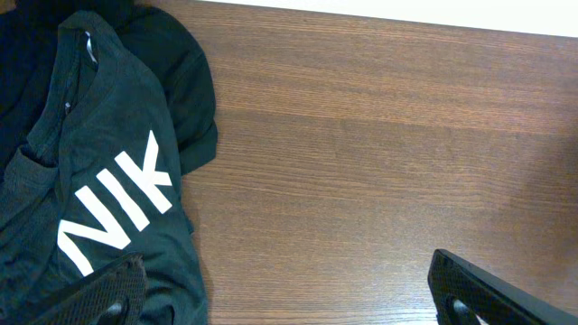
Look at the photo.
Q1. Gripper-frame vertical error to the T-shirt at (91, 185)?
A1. 9.8 centimetres down

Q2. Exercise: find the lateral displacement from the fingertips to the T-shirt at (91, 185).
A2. 22.7 centimetres left

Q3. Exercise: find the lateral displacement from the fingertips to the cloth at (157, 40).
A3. 17.1 centimetres left

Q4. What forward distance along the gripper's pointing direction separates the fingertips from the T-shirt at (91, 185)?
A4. 21.7 centimetres

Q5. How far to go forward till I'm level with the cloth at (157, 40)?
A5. 33.6 centimetres

